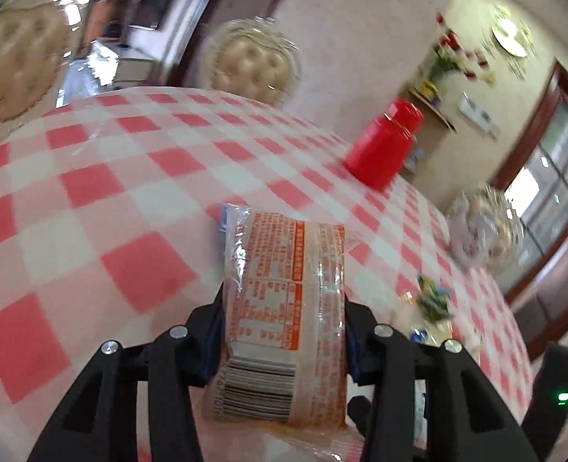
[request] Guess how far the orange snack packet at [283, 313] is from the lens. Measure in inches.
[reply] 3.8 inches
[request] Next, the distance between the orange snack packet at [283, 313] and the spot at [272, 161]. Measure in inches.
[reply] 13.1 inches
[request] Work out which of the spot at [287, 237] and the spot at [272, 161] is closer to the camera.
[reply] the spot at [287, 237]
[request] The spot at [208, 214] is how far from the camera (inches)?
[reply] 8.9 inches
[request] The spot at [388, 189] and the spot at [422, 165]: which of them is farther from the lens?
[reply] the spot at [422, 165]
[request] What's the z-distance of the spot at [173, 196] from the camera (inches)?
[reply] 8.6 inches
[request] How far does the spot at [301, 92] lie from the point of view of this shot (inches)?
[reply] 49.2 inches
